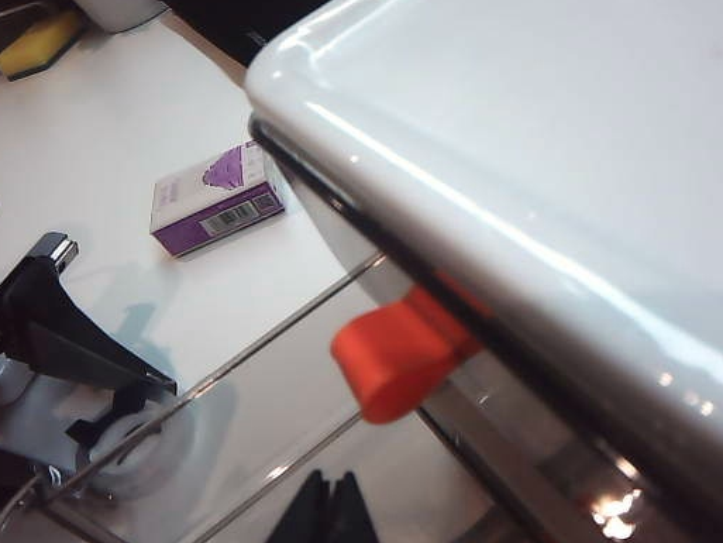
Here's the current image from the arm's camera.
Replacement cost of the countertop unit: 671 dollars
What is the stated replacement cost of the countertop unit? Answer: The stated replacement cost is 671 dollars.
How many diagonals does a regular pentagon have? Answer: A regular pentagon has five diagonals.
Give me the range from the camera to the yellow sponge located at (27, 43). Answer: About 0.836 metres.
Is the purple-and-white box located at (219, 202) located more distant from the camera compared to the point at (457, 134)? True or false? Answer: True.
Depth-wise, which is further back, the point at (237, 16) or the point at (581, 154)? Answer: The point at (237, 16).
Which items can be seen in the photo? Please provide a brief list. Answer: A small box, a sponge, a red tab, metal rods, a glossy white object, a black plastic object and gripper tips.
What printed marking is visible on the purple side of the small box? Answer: A black-and-white barcode is printed on the purple side of the box.
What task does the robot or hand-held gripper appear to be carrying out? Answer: The gripper appears to be approaching a red tab beneath the edge of a glossy white object, although the exact task is unclear.
